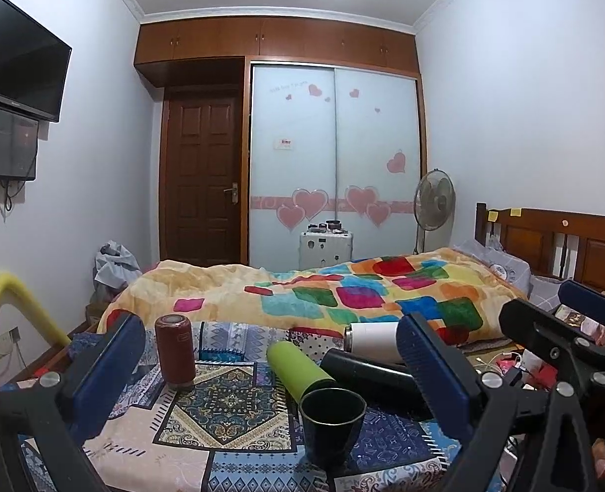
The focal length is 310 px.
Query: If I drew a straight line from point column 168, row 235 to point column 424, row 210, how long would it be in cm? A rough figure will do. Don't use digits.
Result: two hundred thirty-six centimetres
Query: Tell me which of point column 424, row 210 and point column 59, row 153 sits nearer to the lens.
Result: point column 59, row 153
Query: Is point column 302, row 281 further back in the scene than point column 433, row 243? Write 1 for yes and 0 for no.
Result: 0
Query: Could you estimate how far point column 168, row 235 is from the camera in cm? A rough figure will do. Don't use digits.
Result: two hundred eighty-five centimetres
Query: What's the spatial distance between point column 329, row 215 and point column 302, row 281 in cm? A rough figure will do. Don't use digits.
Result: one hundred thirty-four centimetres
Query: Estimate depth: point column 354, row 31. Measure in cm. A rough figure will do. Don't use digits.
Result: two hundred nineteen centimetres
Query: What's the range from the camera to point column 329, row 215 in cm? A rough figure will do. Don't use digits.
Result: two hundred forty-two centimetres
